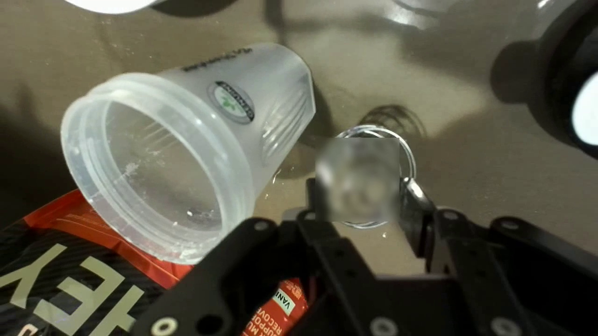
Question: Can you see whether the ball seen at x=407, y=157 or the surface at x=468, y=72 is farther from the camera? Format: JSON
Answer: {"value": "ball seen at x=407, y=157"}

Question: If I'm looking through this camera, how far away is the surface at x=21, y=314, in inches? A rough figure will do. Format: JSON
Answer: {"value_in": 10}

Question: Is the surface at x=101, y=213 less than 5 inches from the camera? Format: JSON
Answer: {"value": false}

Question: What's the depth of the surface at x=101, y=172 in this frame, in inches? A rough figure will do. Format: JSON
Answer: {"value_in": 7}

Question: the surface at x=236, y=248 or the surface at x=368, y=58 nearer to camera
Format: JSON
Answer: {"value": "surface at x=236, y=248"}

